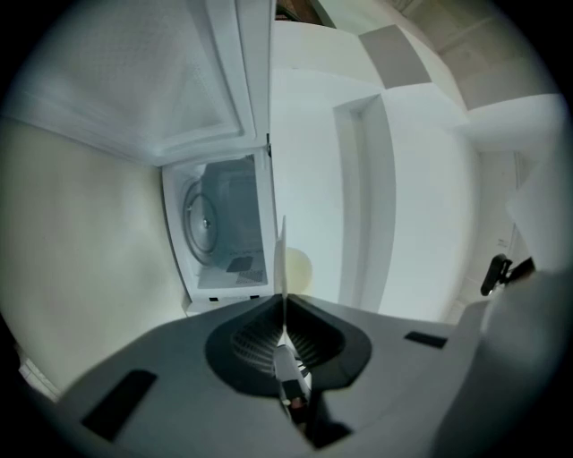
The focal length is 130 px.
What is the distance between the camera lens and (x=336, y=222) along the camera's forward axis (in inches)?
22.74

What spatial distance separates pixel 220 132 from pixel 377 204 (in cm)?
62.0

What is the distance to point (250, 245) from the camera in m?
0.487

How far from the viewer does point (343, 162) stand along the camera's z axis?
53.1 cm

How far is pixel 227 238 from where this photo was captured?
470 mm

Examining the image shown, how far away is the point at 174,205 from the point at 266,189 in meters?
0.218

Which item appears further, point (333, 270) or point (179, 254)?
point (333, 270)

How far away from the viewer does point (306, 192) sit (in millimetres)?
536

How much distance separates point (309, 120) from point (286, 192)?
1.094 ft

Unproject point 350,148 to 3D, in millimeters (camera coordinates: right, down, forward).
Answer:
(284, -356, 523)

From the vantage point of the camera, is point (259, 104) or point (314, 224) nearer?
point (259, 104)

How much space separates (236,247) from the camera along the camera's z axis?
0.476 meters

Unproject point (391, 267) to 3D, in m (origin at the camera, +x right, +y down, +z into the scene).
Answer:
(0.446, 0.167, 0.481)

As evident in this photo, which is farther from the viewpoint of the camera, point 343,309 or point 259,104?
point 259,104

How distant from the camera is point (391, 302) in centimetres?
53.6

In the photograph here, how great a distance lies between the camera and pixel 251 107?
0.126 meters

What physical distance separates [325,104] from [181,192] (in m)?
0.665

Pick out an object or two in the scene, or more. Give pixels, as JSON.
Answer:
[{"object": "plate", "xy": [283, 255]}]
